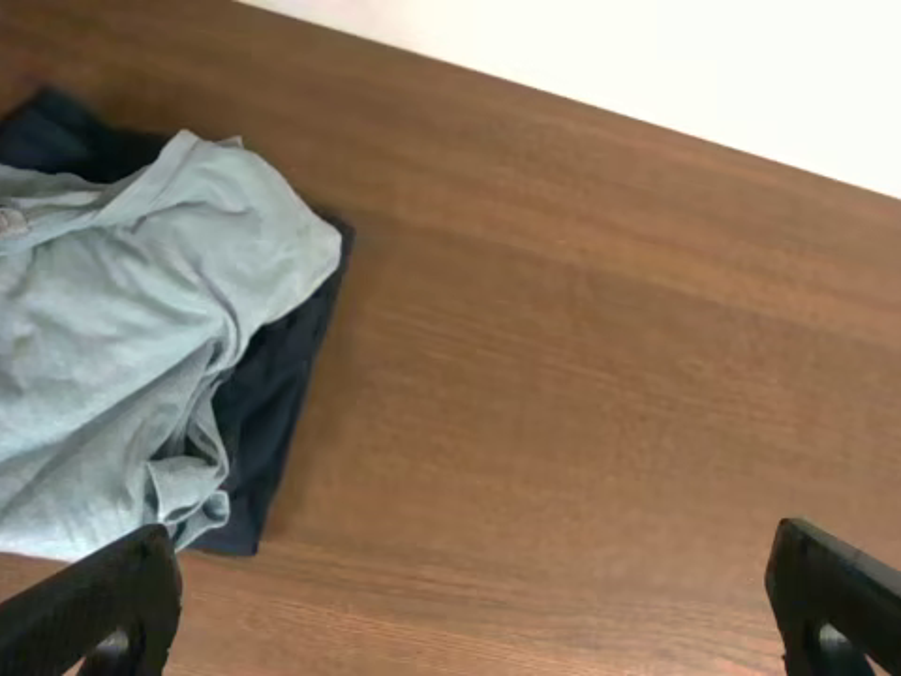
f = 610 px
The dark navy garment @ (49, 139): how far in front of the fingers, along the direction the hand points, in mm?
approx. 327 mm
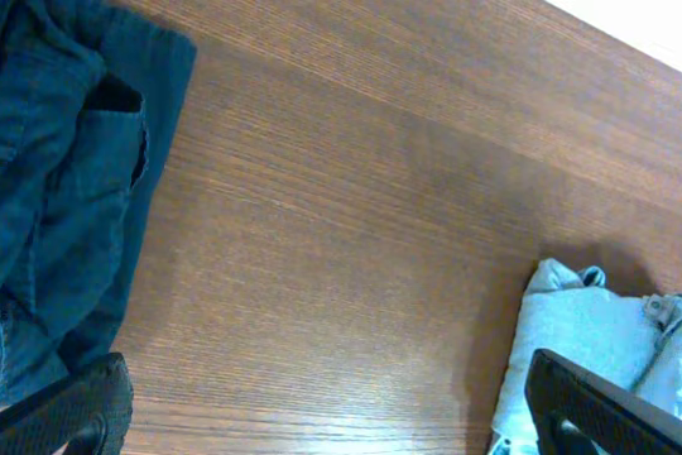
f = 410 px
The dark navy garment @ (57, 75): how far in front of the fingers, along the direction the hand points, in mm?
approx. 120 mm
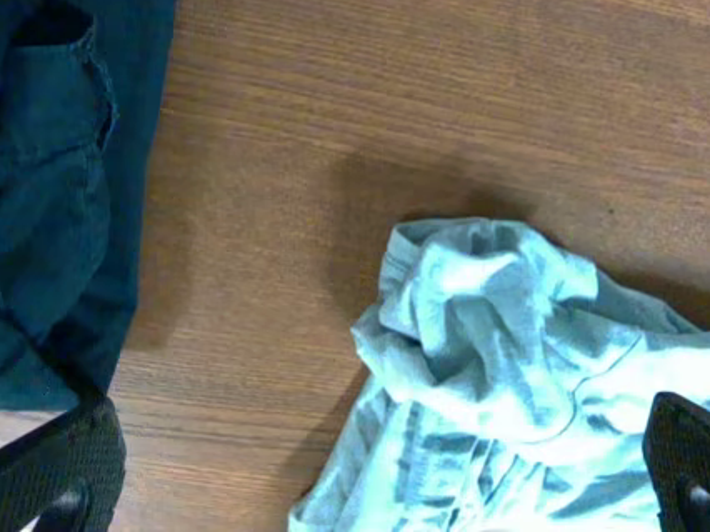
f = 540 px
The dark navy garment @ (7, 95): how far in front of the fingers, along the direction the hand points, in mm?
approx. 130 mm
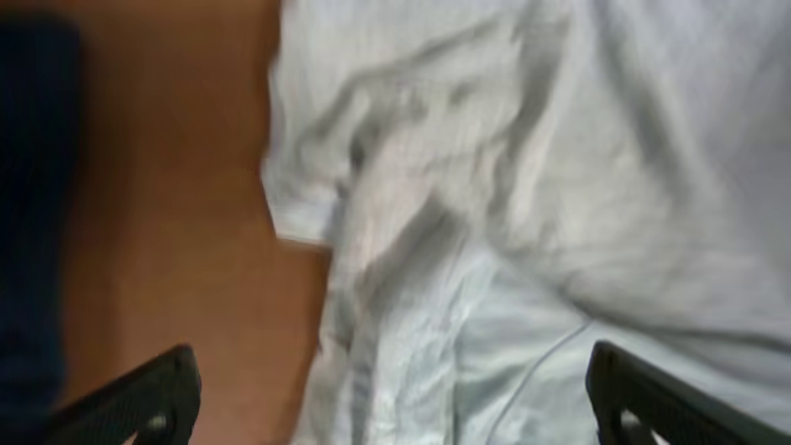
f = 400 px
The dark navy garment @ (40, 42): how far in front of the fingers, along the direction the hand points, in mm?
approx. 158 mm
